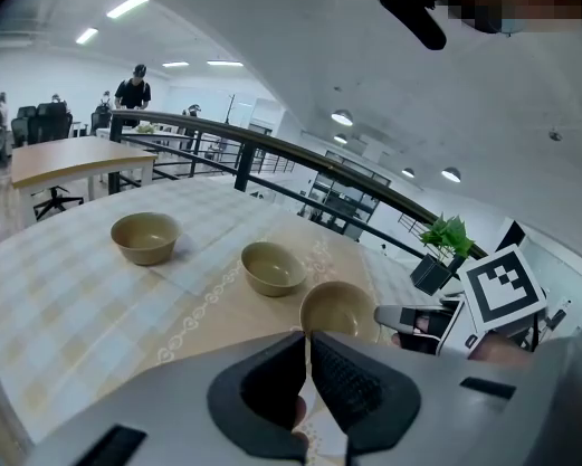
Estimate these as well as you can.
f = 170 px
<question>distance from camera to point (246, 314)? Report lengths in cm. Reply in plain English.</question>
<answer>From where the picture was taken, point (246, 314) is about 22.6cm away.</answer>
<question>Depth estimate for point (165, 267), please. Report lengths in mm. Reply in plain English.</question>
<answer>The estimated depth of point (165, 267) from the camera is 243mm.</answer>
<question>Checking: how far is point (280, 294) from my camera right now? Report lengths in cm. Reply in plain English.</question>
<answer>The depth of point (280, 294) is 26.7cm.</answer>
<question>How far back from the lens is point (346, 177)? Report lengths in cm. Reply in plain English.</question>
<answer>Relative to the camera, point (346, 177) sits at a depth of 76.6cm.</answer>
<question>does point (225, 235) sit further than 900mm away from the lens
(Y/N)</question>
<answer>N</answer>
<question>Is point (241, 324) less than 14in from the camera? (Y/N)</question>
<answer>Y</answer>
